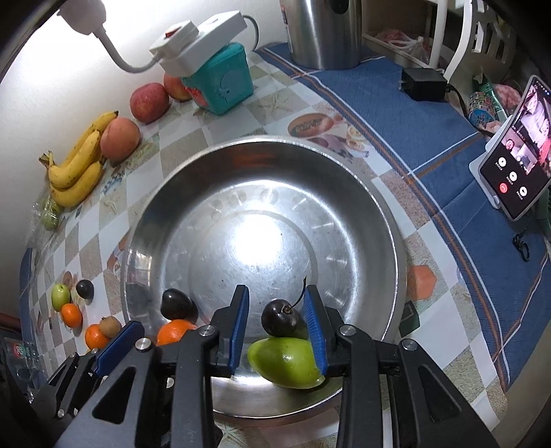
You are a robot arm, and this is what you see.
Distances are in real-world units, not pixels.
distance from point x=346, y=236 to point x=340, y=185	4.2 cm
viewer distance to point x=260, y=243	18.2 cm
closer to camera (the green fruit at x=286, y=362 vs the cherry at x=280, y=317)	The green fruit
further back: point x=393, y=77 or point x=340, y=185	Point x=393, y=77
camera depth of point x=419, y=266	14.7 cm
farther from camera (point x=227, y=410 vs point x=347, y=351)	Point x=227, y=410
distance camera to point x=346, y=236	16.5 cm
